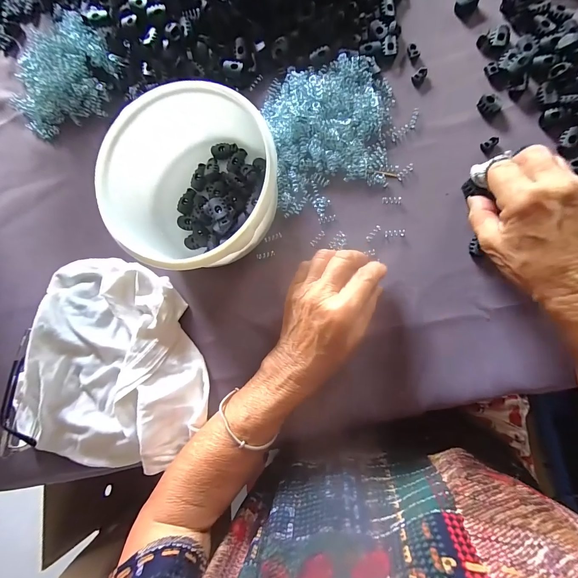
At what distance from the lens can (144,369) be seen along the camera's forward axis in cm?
29.6

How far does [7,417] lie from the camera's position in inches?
12.70

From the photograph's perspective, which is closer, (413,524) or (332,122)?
(413,524)

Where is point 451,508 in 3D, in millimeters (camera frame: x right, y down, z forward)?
(117, 157, 214)

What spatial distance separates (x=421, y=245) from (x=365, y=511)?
238 millimetres

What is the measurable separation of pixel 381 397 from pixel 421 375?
44 mm

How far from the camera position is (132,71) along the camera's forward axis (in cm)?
33.4

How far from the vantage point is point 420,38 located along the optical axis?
1.003 feet

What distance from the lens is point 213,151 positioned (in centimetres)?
32.0

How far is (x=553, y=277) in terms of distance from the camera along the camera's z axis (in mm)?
213

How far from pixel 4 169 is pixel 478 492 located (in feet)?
1.950

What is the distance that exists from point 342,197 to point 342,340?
0.150 m

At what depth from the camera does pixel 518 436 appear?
0.388 metres

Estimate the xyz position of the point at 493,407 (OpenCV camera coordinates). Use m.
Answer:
(0.266, 0.155, 0.389)

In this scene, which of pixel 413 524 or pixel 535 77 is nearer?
pixel 413 524

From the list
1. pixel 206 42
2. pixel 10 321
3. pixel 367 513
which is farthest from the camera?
pixel 10 321

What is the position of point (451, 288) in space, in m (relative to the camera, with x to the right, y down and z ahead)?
(0.155, 0.000, 0.286)

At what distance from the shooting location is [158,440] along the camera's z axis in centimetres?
29.5

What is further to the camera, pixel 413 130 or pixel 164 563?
pixel 413 130

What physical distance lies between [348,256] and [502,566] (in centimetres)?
22.1

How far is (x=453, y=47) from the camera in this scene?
0.300 m

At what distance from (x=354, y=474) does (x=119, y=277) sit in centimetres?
30.1

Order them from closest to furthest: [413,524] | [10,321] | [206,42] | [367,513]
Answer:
[413,524] < [367,513] < [206,42] < [10,321]
